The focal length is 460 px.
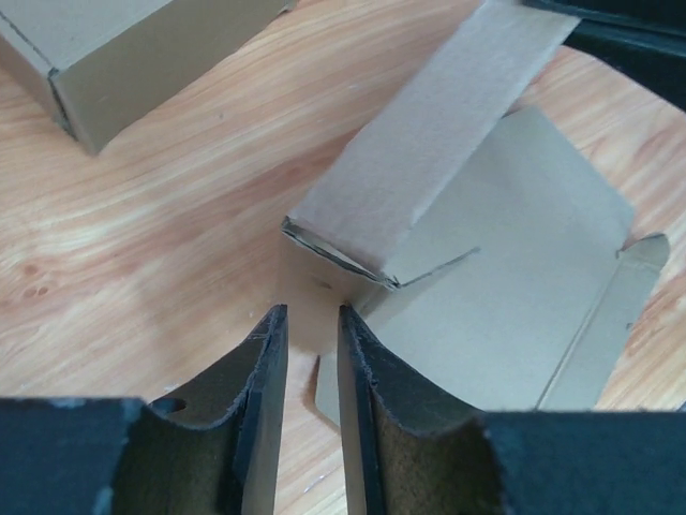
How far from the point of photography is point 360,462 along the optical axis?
3.08 inches

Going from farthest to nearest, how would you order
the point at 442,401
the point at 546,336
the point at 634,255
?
1. the point at 634,255
2. the point at 546,336
3. the point at 442,401

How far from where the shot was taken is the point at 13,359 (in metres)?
0.20

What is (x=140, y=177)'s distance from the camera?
9.03 inches

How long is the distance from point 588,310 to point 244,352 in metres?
0.28

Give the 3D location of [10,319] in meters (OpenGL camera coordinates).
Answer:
(-0.150, -0.028, -0.199)

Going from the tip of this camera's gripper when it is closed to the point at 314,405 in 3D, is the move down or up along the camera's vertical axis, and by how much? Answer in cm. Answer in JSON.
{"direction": "down", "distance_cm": 5.8}

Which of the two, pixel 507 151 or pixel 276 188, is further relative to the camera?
pixel 507 151

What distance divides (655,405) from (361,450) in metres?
0.33

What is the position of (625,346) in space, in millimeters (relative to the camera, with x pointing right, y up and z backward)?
(192, -60, -324)

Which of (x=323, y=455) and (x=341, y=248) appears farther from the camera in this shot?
(x=323, y=455)

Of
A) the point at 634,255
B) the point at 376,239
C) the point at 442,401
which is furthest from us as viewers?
the point at 634,255

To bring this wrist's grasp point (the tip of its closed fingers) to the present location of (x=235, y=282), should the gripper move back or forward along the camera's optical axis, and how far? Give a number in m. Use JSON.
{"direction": "forward", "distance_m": 0.089}

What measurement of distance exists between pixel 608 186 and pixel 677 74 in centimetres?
22.4

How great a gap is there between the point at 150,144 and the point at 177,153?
0.01 m

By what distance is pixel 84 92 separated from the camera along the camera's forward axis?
185 mm

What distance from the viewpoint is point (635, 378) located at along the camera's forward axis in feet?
1.06

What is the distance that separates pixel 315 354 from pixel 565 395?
168 mm

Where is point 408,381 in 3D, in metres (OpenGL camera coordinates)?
(0.013, -0.024, -0.091)

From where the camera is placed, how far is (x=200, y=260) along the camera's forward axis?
0.23 meters

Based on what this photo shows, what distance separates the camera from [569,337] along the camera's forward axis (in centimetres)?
30.8

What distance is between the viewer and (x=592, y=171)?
0.34 m

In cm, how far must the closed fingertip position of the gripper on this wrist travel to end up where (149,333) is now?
11.0

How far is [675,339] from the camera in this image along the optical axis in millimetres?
342

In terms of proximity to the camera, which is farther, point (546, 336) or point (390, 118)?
point (546, 336)

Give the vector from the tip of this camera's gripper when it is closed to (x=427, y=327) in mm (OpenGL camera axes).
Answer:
(59, -22, -123)

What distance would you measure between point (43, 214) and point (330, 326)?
149 millimetres
